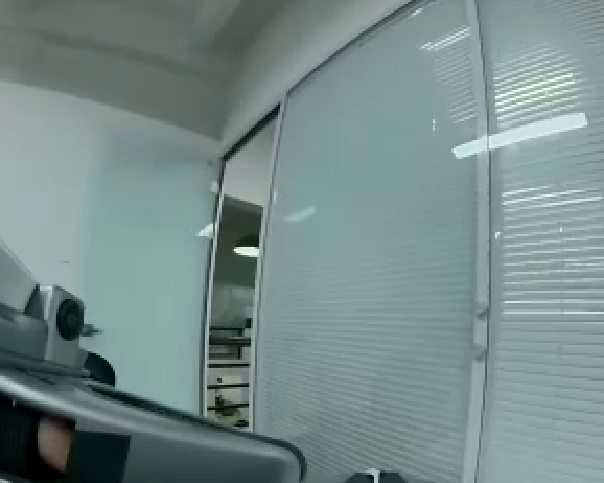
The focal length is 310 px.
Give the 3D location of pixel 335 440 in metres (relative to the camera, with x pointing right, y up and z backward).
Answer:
(0.087, -0.657, -0.919)

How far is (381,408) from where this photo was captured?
0.798 m

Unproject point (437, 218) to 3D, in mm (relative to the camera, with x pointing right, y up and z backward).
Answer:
(358, 73, -809)

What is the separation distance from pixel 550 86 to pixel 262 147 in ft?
6.192

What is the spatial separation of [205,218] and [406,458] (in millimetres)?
2171

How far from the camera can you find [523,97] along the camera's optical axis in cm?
68.4

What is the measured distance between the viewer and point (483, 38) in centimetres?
82.7

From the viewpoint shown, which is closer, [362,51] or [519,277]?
[519,277]

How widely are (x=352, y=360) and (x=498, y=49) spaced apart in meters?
1.049

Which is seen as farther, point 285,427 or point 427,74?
point 285,427

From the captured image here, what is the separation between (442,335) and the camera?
70.6 cm

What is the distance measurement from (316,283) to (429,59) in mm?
881

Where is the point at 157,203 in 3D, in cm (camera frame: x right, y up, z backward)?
(-102.4, 28.8, -230.9)

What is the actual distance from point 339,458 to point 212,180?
218.6 centimetres

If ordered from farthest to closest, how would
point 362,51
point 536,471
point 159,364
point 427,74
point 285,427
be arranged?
point 159,364 > point 362,51 > point 285,427 > point 427,74 > point 536,471

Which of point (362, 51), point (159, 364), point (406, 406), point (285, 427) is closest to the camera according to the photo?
point (406, 406)

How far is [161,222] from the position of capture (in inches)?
90.48

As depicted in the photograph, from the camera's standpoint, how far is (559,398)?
17.41 inches

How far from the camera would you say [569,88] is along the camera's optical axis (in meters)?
0.584

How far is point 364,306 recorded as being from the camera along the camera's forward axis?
95.4cm

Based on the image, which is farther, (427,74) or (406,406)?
(427,74)

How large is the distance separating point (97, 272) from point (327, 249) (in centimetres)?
166.9

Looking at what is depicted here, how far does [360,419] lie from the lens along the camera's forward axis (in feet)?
2.796
